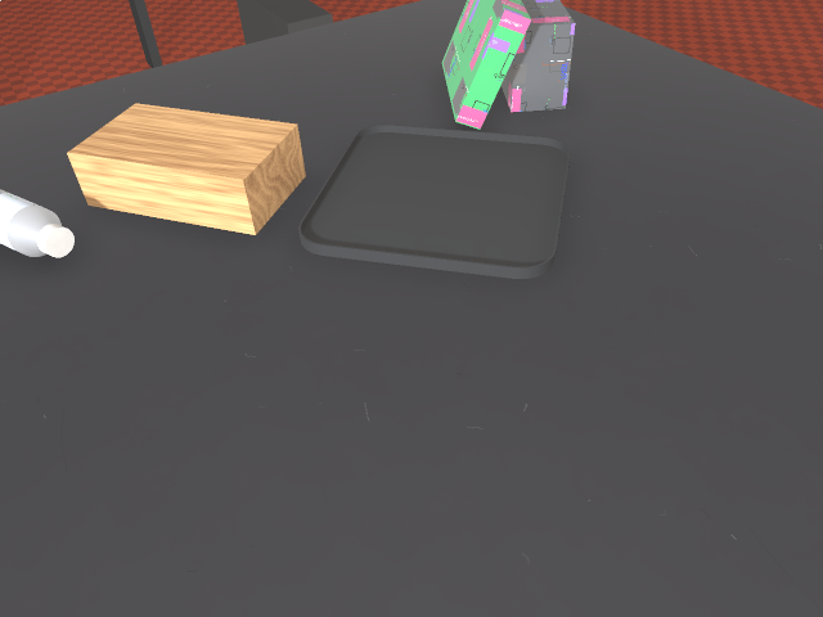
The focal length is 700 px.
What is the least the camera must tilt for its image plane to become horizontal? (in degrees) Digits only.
48
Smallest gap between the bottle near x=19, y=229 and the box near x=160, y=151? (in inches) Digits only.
2.1
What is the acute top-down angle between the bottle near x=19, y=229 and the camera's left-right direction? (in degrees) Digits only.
32
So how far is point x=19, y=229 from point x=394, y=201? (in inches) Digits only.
14.2
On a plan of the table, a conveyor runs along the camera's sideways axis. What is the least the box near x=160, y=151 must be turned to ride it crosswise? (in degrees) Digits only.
69
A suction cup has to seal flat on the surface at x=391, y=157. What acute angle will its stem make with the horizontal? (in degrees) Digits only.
90
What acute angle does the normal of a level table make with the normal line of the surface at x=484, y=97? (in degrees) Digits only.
90
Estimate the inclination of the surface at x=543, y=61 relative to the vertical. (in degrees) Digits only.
0
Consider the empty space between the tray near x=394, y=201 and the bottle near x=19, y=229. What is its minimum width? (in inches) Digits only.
8.5
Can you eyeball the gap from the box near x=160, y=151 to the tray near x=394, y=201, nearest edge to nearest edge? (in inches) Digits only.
1.3
